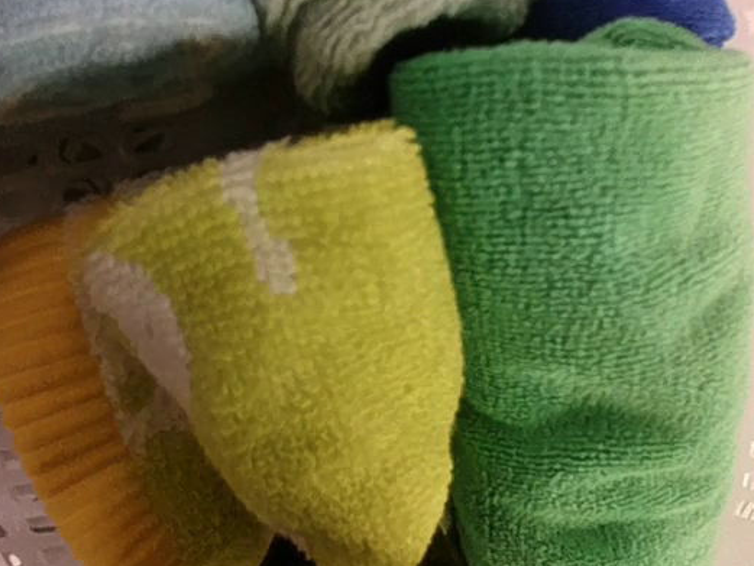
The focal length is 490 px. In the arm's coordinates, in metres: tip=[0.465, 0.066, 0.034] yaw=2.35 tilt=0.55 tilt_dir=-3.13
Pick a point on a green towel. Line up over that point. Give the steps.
Green towel: pixel (588, 161)
Where the gripper would land: (312, 442)
Offset right in the image: about 0.013 m
Offset up in the image: about 0.066 m
Image right, in the arm's axes = (cos(yaw), sin(yaw)) = (cos(2.35), sin(2.35)) = (-0.703, 0.711)
Image up, in the arm's axes = (-sin(yaw), cos(yaw)) = (-0.711, -0.703)
Move = offset right * image right + offset up * image up = 0.013 * (-0.703, 0.711) + 0.066 * (-0.711, -0.703) = (-0.056, -0.037) m
Goal = tip + move = (0.465, 0.066) + (-0.056, -0.037) = (0.409, 0.029) m
Distance to move = sqrt((-0.056)^2 + (-0.037)^2) = 0.067 m
Lined up before the move (within 0.02 m)? 0.067 >= 0.02, so no
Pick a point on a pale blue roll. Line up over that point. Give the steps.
Pale blue roll: pixel (70, 13)
Where the gripper would land: (312, 442)
Offset right in the image: about -0.047 m
Offset up in the image: about 0.083 m
Image right, in the arm's axes = (cos(yaw), sin(yaw)) = (cos(2.35), sin(2.35)) = (-0.703, 0.711)
Image up, in the arm's axes = (-sin(yaw), cos(yaw)) = (-0.711, -0.703)
Move = offset right * image right + offset up * image up = -0.047 * (-0.703, 0.711) + 0.083 * (-0.711, -0.703) = (-0.026, -0.092) m
Goal = tip + move = (0.465, 0.066) + (-0.026, -0.092) = (0.439, -0.026) m
Distance to move = sqrt((-0.026)^2 + (-0.092)^2) = 0.096 m
Lined up before the move (within 0.02 m)? 0.096 >= 0.02, so no
